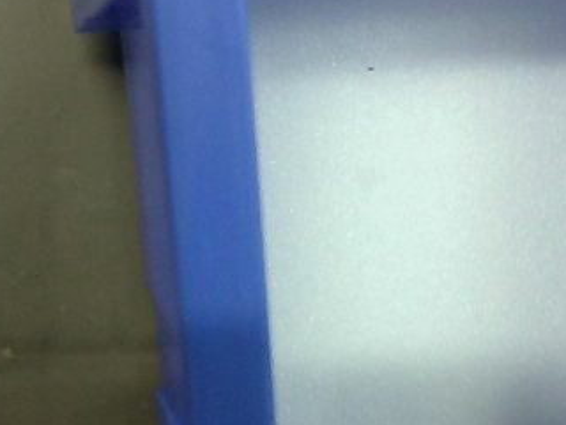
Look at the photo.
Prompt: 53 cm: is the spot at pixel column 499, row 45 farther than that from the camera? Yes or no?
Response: No.

